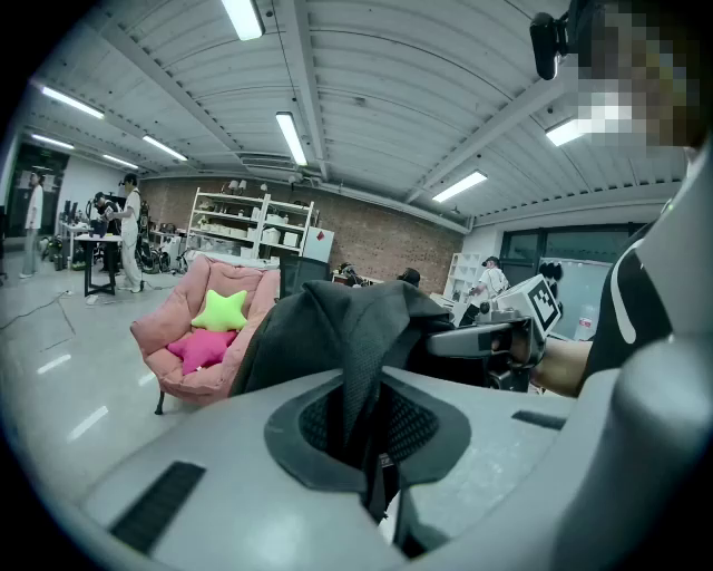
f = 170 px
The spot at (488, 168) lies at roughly 1.88m from the camera.
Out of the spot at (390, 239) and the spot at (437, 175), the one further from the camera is the spot at (390, 239).
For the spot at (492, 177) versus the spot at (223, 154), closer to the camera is the spot at (492, 177).
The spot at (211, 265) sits 0.96m from the camera.
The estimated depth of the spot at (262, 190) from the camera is 3.21m.
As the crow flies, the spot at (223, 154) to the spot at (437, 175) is 4.66m.
